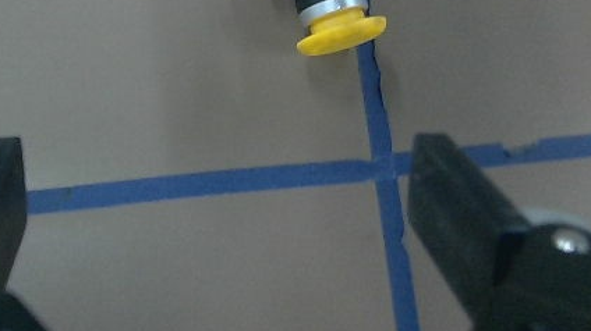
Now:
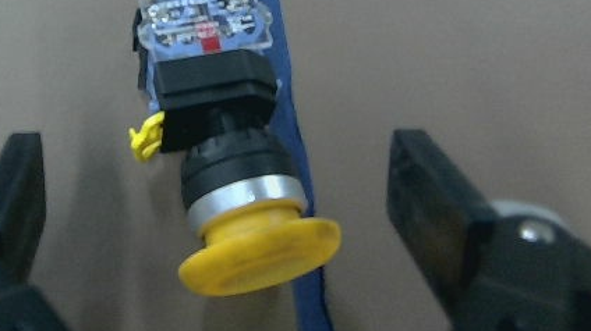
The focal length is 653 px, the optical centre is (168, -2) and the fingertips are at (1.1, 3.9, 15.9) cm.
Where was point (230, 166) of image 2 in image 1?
out of view
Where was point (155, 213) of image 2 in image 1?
[277, 9]
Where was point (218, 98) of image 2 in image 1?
out of view
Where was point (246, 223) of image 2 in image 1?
[334, 20]
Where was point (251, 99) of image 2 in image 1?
out of view
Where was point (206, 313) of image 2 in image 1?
[309, 64]
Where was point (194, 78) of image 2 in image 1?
out of view
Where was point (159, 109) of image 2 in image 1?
out of view
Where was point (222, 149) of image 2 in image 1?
out of view
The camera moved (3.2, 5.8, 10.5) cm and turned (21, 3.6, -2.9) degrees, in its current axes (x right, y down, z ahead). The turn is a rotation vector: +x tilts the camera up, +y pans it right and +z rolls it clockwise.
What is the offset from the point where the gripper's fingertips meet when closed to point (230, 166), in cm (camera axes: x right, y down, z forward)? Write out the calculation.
In image 1: out of view, so can't triangulate
Depth ~ 15.6 cm
Right of the camera = (x - centre x) * depth / focal length = (230 - 168) * 15.6 / 653 = 1.5 cm
Down from the camera = (y - centre y) * depth / focal length = (166 - (-2)) * 15.6 / 653 = 4.0 cm
Offset = (right, down, depth) - fingertips = (1.5, 4.0, 15.6) - (1.1, 3.9, 15.9) = (0.4, 0.1, -0.3) cm
If I closed now, would that point be between the fingertips? yes
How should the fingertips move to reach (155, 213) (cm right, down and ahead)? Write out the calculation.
In image 1: (277, 9)
Lens distortion: small
With the camera's turn undone = (277, 9) rotated by (-21, -3.6, 2.9) degrees = (235, 265)
Disparity in x = 235 - 155 = 80 px
Pixels from centre = 235 - 168 = 67 px
Depth = (focal length * move right - pixels from centre * move ahead) / disparity = (653 * 3.2 - 67 * 10.5) / 80 = (2089.6 - 703.5) / 80 = 1386.1 / 80 = 17.3 cm
Right of the camera = (x - centre x) * depth / focal length = (155 - 168) * 17.3 / 653 = -0.3 cm
Down from the camera = (y - centre y) * depth / focal length = (213 - (-2)) * 17.3 / 653 = 5.7 cm
Offset = (right, down, depth) - fingertips = (-0.3, 5.7, 17.3) - (1.1, 3.9, 15.9) = (-1.4, 1.8, 1.4) cm
If I closed now, would that point be between the fingertips? no
